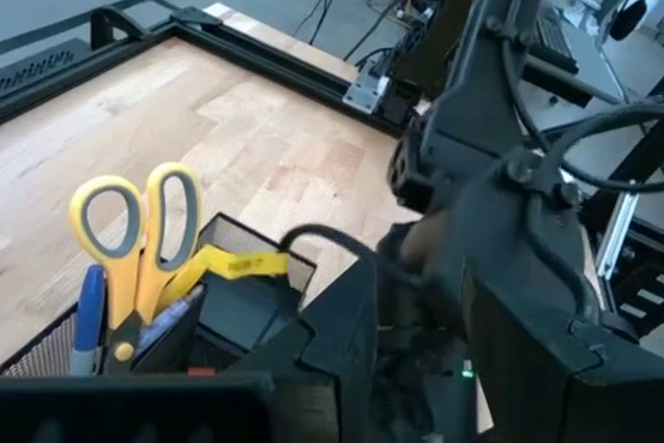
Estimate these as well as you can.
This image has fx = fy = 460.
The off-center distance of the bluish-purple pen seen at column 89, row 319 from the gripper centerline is 16.9 cm left.
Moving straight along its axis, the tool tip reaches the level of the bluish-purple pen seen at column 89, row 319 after 11.7 cm.
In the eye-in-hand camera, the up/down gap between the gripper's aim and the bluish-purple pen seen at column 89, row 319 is 9.7 cm down.
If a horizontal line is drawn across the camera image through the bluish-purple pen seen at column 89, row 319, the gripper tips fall above it.
